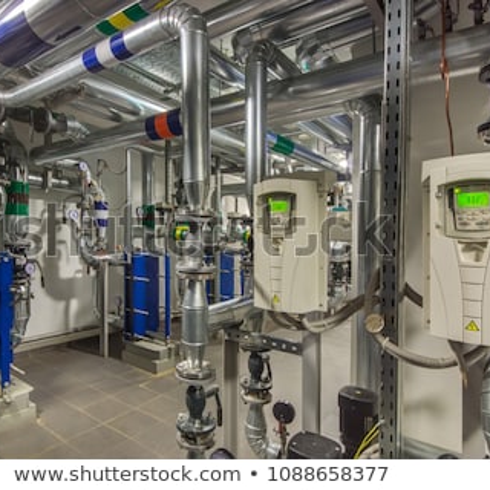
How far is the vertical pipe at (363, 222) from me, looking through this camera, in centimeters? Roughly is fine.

The vertical pipe at (363, 222) sits about 179cm away.

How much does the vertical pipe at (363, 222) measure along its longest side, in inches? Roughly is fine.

Estimated 52in.

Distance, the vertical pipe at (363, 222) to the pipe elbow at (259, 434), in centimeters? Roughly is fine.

The distance is about 101cm.

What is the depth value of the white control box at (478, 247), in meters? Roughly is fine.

That's 0.98m.

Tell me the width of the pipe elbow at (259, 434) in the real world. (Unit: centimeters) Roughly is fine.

Best guess: 8cm.

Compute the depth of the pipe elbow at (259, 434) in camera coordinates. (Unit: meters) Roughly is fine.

1.54m, roughly.

